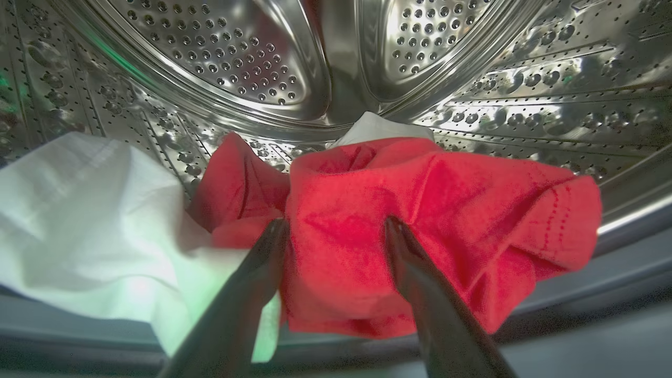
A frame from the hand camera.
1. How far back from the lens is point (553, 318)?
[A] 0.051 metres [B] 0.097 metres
B
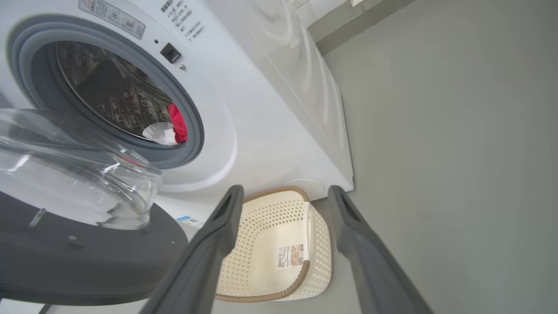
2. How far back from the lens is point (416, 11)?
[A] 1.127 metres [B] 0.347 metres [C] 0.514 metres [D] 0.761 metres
D
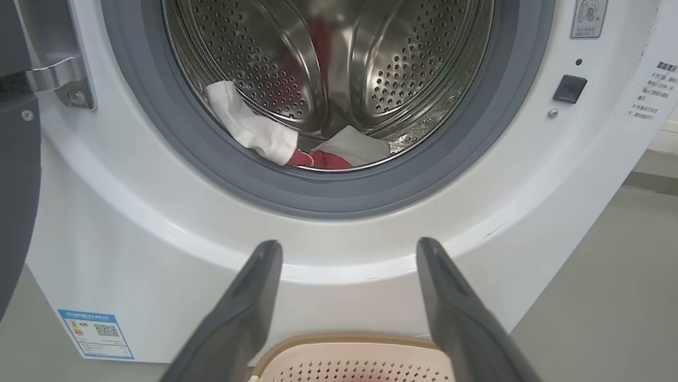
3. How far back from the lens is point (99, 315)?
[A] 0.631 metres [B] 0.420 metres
B
